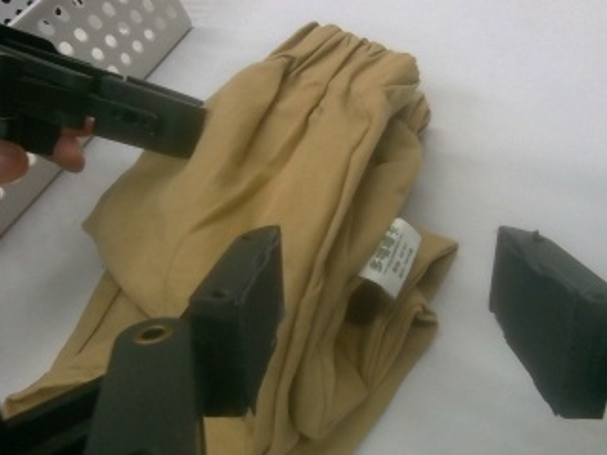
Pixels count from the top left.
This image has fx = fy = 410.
Question: How far away from the viewer does the tan cloth sit? No need to be exact.
Answer: The camera is 7 inches from the tan cloth.

Question: The small white tag less wide than 1 inch? Return a boolean.
Answer: true

Question: If I'm looking through this camera, how far away is the small white tag? No need to be exact.
Answer: 6 inches or so.

